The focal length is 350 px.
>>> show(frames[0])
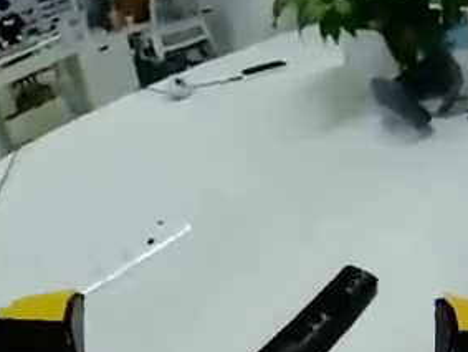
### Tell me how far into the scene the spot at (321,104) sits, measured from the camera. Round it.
Along the camera's viewing axis, the spot at (321,104) is 63 cm out.

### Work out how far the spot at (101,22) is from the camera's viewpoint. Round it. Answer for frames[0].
The camera sees the spot at (101,22) at a depth of 262 cm.

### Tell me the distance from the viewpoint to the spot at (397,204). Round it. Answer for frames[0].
The z-distance from the camera to the spot at (397,204) is 37 cm.

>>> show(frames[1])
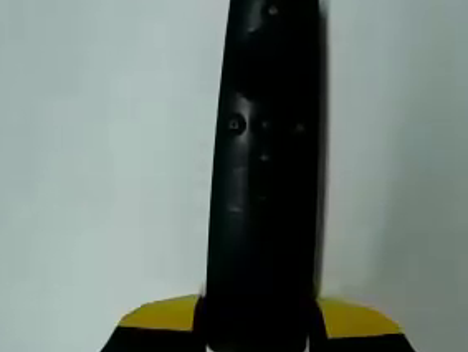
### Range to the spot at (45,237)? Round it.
From the lens, the spot at (45,237) is about 15 cm away.

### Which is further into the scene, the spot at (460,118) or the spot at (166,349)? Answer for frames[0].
Of the pair the spot at (460,118) and the spot at (166,349), the one farther out is the spot at (460,118).

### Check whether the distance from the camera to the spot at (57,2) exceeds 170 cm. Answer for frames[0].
yes

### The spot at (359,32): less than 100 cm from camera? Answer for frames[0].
yes

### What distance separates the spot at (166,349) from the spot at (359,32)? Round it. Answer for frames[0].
The distance from the spot at (166,349) to the spot at (359,32) is 56 cm.

